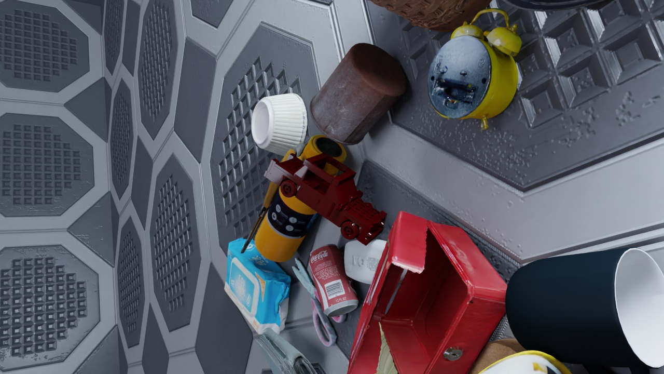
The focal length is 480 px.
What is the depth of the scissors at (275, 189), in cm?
82.1
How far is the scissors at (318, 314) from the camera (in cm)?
78.8
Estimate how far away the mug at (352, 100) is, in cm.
63.6
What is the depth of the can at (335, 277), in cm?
70.1
